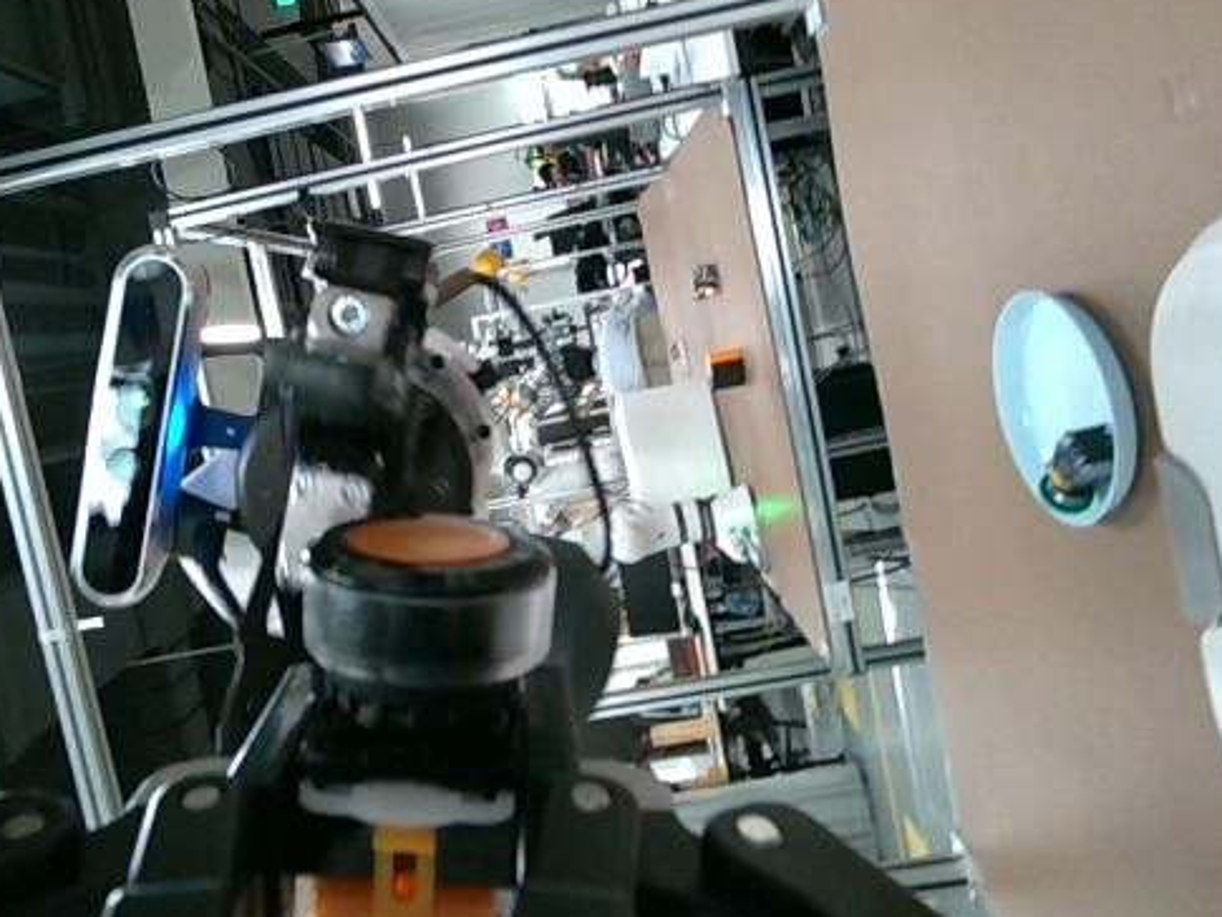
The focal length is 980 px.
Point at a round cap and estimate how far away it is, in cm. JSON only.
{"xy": [427, 550], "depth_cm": 14.5}
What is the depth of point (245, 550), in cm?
30.8
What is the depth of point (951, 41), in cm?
85.5
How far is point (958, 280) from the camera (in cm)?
94.2
